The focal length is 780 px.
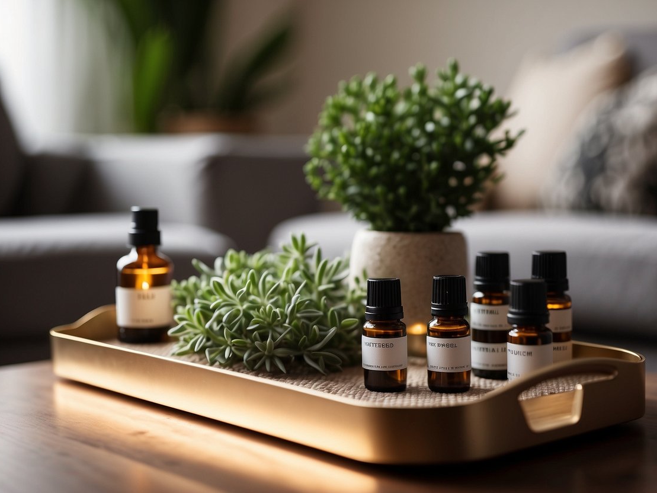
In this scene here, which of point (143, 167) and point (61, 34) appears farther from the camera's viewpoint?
point (61, 34)

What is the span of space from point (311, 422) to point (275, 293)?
0.18m

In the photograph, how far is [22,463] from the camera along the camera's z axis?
589mm

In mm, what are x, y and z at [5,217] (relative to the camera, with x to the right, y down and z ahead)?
(-865, -77, 2096)

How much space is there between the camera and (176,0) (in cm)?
313

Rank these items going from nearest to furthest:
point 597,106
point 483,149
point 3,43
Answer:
point 483,149 < point 597,106 < point 3,43

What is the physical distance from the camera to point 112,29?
10.2 ft

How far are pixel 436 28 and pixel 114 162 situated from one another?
150cm

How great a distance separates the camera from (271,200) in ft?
7.25

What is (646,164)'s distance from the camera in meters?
1.73

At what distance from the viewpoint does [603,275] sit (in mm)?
1407

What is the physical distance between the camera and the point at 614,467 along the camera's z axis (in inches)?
22.1

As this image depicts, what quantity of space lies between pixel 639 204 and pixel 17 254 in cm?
133

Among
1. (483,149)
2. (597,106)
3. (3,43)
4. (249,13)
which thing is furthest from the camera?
(249,13)

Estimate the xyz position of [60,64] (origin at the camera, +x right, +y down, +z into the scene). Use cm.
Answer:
(-106, -72, 310)

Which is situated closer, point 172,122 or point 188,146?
point 188,146

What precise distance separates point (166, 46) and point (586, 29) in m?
1.44

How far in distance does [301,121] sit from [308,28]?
43cm

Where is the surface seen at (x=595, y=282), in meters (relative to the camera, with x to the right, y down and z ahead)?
(0.48, 0.07, 1.42)

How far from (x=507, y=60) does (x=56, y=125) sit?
1.77 metres

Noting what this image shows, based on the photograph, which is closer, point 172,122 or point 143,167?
point 143,167

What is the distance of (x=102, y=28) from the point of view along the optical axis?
312 centimetres

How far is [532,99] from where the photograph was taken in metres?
2.12
